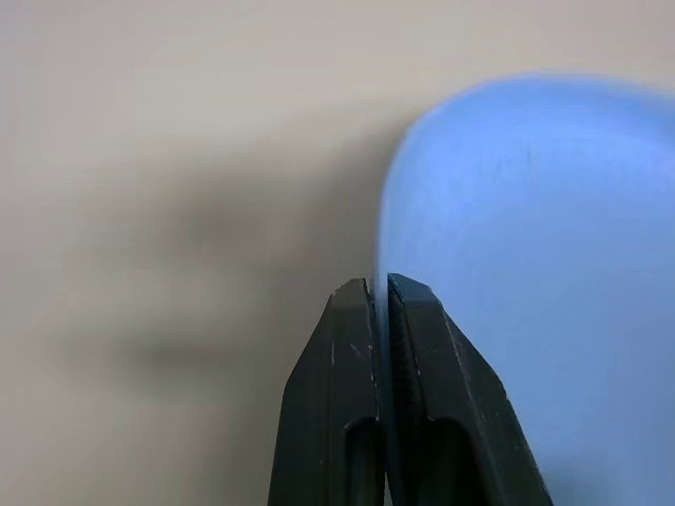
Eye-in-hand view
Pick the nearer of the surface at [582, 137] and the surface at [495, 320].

surface at [495, 320]

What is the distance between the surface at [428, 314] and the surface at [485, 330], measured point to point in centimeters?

4.6

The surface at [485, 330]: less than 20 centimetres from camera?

Yes

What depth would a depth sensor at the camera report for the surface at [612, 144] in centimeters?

15.7

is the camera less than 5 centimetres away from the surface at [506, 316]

No

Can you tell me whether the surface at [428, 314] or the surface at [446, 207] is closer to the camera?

surface at [428, 314]

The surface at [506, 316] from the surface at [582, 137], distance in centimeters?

8.5

